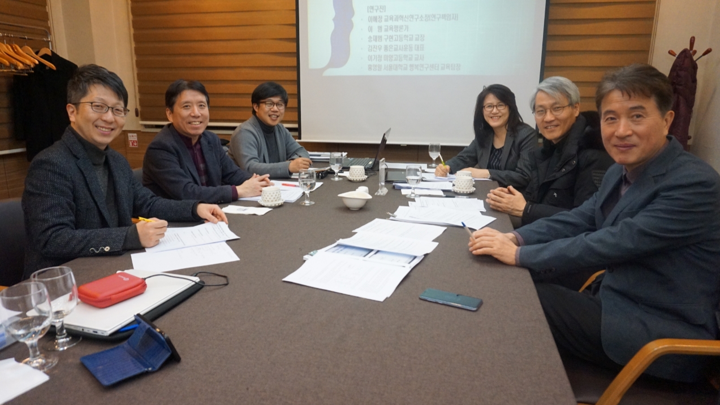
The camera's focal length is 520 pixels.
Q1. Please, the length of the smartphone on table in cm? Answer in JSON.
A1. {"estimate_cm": 13.6}

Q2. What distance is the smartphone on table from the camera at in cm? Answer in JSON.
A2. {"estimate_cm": 111.8}

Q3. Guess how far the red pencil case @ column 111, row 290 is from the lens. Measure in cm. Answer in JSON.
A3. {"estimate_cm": 105.7}

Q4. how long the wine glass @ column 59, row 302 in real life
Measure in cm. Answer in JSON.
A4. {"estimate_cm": 15.7}

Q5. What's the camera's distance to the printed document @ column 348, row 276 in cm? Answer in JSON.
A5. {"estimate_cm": 123.5}

